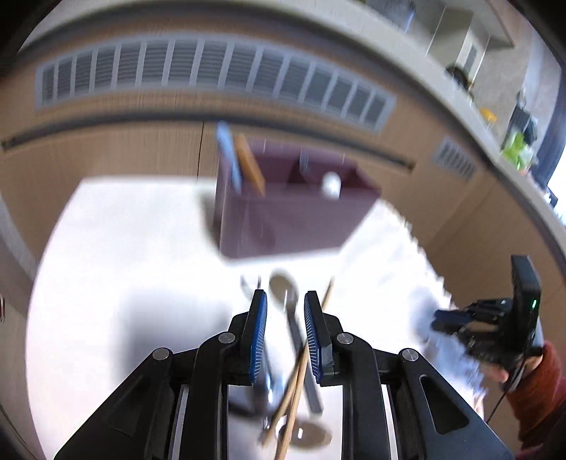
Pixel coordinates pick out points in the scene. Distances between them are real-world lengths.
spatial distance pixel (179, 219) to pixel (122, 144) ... 15.4 cm
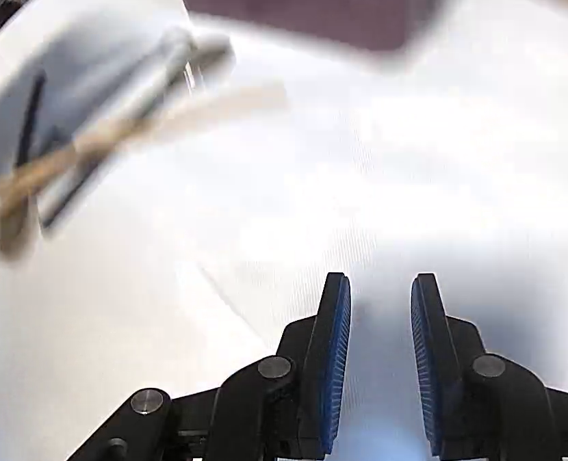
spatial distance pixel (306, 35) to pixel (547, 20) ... 17.7 cm
